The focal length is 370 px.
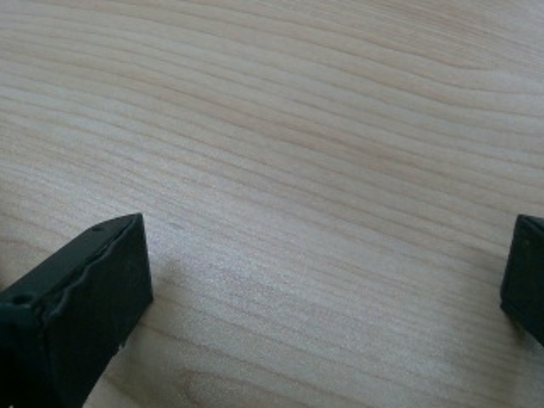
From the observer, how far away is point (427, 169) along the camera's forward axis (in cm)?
11.0

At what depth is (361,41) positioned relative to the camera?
135mm

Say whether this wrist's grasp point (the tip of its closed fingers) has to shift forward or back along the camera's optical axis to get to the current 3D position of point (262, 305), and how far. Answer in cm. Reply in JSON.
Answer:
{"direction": "back", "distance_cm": 1.7}

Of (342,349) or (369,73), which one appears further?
(369,73)

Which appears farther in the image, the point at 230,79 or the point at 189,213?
the point at 230,79

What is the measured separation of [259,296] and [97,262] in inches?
1.65

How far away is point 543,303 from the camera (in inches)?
2.85

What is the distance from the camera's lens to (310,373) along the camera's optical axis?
0.087 meters

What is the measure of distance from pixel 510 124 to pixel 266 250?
0.090m

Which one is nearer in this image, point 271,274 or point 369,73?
point 271,274

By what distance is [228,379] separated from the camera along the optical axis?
0.087 m

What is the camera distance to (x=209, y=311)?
95 mm

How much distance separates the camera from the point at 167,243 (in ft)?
0.339

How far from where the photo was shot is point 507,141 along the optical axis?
0.113 metres

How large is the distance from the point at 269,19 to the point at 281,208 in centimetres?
8.1

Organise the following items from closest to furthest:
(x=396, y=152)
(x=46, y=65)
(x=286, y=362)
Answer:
(x=286, y=362) < (x=396, y=152) < (x=46, y=65)

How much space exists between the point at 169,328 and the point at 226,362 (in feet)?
0.056

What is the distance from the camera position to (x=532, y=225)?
0.074 metres

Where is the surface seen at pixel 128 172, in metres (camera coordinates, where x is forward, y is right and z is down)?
(0.114, -0.043, -0.010)

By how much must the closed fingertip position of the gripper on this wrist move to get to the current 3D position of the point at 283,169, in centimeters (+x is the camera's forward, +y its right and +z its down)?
(0.1, -1.1, -1.9)

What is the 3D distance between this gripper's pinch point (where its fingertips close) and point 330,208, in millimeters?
10

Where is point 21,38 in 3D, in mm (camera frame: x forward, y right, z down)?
(144, -94, -63)

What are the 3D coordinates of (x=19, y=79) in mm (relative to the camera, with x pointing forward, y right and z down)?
(134, -89, -44)

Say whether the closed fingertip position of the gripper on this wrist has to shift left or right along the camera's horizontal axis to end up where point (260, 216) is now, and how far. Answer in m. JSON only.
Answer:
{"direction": "left", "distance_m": 0.018}

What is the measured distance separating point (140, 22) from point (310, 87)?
0.073 m

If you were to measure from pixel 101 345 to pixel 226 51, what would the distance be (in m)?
0.106

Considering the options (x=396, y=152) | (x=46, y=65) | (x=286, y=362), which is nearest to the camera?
(x=286, y=362)
